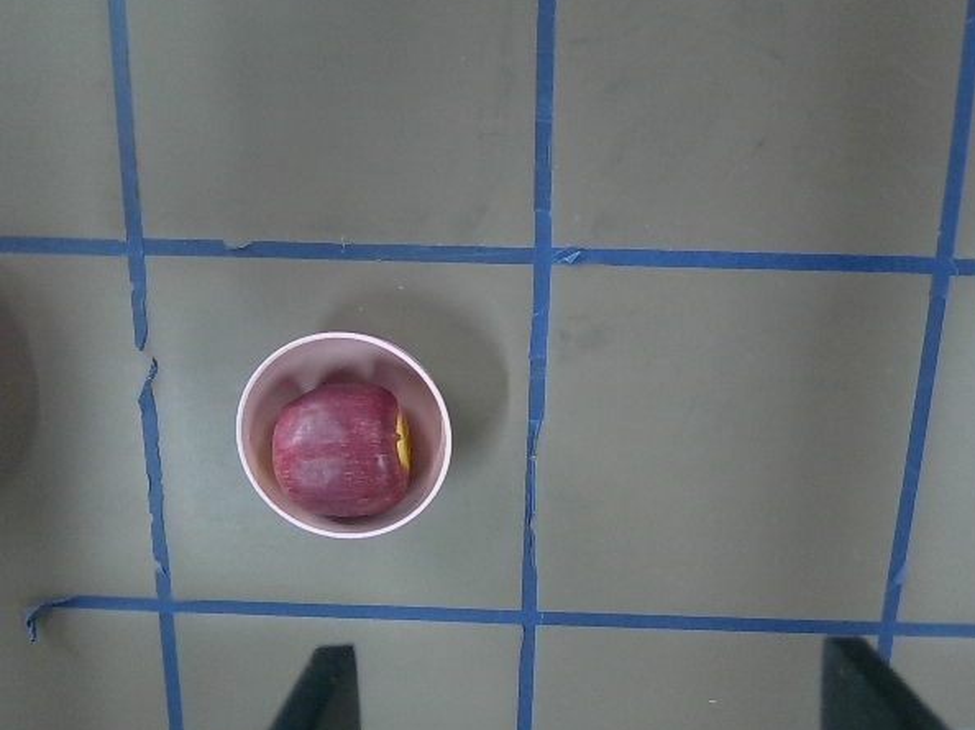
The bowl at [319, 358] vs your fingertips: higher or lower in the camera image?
higher
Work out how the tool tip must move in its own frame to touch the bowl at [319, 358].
left 13.8cm / up 4.3cm / forward 29.2cm
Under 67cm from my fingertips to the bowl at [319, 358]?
yes
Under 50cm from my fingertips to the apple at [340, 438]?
yes
